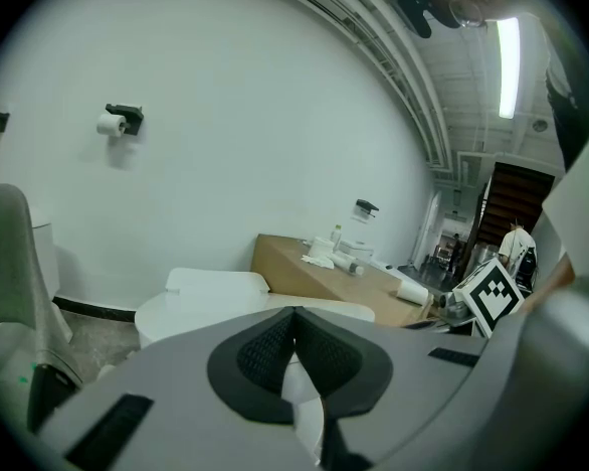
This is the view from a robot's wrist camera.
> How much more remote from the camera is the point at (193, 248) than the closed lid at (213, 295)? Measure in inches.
9.0
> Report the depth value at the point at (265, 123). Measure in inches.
27.7
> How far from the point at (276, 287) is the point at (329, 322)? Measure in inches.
22.0
